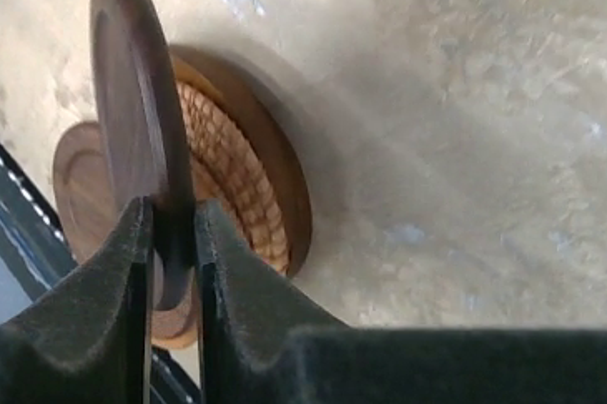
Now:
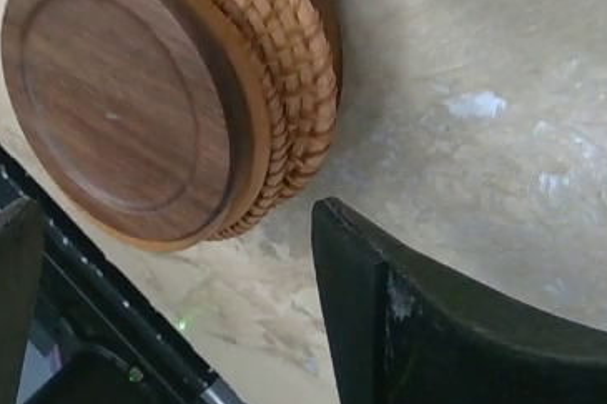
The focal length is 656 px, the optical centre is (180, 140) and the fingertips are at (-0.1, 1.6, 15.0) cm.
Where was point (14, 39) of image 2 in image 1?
[60, 182]
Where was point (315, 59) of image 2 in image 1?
[262, 198]
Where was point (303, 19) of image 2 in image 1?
[250, 168]
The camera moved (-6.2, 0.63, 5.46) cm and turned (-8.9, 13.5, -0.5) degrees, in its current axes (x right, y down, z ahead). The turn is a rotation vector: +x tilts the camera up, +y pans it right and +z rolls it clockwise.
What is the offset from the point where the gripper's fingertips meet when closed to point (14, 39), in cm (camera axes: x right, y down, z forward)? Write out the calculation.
Same point in image 1: (60, 182)
Lens distortion: small
Corrected for the turn = (60, 182) rotated by (8.9, -13.5, 0.5) degrees = (-111, 77)
Shift in x = -111 − 14 = -125 px
Pixels from centre = -111 − 180 = -291 px
Depth = (focal length × move right − pixels from centre × move ahead) / shift = (656 × (-6.2) − (-291) × 5.46) / (-125) = (-4067.2 − (-1588.86)) / (-125) = -2478.34 / (-125) = 19.8 cm
Right of the camera = (x − centre x) × depth / focal length = (14 − 180) × 19.8 / 656 = -5.0 cm
Down from the camera = (y − centre y) × depth / focal length = (39 − 140) × 19.8 / 656 = -3.0 cm
Offset = (right, down, depth) − fingertips = (-5.0, -3.0, 19.8) − (-0.1, 1.6, 15.0) = (-4.9, -4.6, 4.8) cm
Is that point where the fingertips would close? no
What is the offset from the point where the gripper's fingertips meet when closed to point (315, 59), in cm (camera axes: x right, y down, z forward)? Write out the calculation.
Same point in image 1: (262, 198)
Lens distortion: small
Corrected for the turn = (262, 198) rotated by (8.9, -13.5, 0.5) degrees = (106, 95)
Shift in x = 106 − 315 = -209 px
Pixels from centre = 106 − 180 = -74 px
Depth = (focal length × move right − pixels from centre × move ahead) / shift = (656 × (-6.2) − (-74) × 5.46) / (-209) = (-4067.2 − (-404.04)) / (-209) = -3663.16 / (-209) = 17.5 cm
Right of the camera = (x − centre x) × depth / focal length = (315 − 180) × 17.5 / 656 = 3.6 cm
Down from the camera = (y − centre y) × depth / focal length = (59 − 140) × 17.5 / 656 = -2.2 cm
Offset = (right, down, depth) − fingertips = (3.6, -2.2, 17.5) − (-0.1, 1.6, 15.0) = (3.7, -3.8, 2.5) cm
Is that point where the fingertips would close? no
